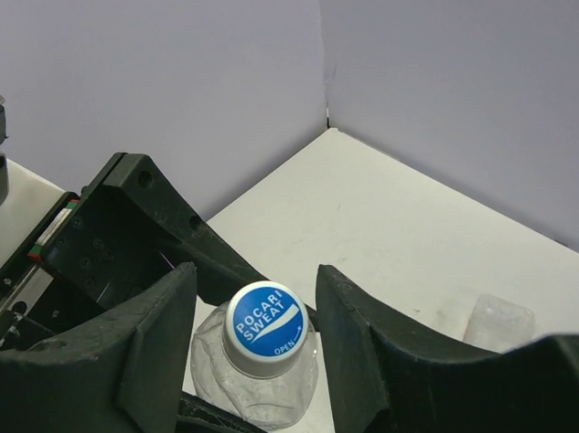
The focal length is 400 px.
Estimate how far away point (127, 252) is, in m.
0.185
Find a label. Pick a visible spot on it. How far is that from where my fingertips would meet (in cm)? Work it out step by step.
Where the fingertips would meet: pixel (254, 267), depth ≈ 14.9 cm
Label: pixel (269, 328), depth ≈ 13.9 cm
Forward = object depth − fingertip depth = 13.9 − 14.9 = -1.0 cm
Right of the fingertips ≈ 0.5 cm
Down from the fingertips ≈ 2.0 cm
Total distance = √(forward² + right² + down²) = √((-1.0)² + 0.5² + 2.0²) = 2.3 cm
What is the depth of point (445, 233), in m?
0.767
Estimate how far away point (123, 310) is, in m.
0.095
